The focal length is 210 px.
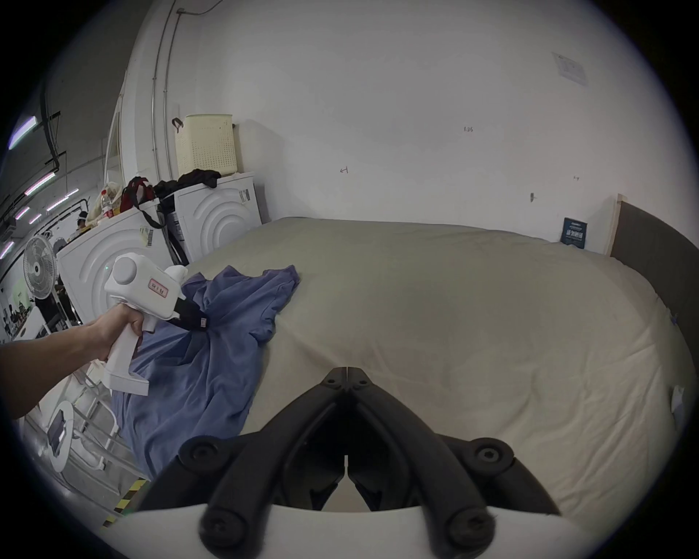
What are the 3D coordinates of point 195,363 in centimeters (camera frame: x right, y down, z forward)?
(-27.3, 14.8, 28.1)

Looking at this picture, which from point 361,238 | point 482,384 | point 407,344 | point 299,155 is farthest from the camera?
point 299,155

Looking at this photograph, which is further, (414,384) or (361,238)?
(361,238)

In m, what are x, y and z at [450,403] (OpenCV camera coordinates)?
(0.124, 0.152, 0.206)

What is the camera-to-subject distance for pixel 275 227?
1034 mm

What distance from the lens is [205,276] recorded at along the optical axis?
59.5cm

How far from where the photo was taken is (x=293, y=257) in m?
0.65

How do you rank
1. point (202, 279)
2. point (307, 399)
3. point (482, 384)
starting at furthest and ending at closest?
point (202, 279) > point (482, 384) > point (307, 399)

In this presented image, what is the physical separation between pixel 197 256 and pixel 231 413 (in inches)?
37.78

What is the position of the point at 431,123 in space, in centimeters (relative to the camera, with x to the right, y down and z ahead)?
(37.8, -72.3, 72.7)

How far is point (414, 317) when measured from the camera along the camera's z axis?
35.3 centimetres

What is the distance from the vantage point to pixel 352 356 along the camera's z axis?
0.29m

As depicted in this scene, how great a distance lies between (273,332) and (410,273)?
13.31 inches

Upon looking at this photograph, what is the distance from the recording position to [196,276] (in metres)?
0.55

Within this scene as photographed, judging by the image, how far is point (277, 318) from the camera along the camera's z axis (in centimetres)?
38.1

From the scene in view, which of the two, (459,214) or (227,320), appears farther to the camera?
(459,214)

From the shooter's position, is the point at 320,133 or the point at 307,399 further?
the point at 320,133

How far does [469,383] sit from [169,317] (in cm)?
46.2

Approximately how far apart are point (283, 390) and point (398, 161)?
1.02 meters

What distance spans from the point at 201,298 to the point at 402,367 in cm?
49.2

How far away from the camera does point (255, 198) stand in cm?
118.0

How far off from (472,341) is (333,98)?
1.22 meters

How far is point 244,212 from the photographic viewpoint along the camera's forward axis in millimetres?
1125
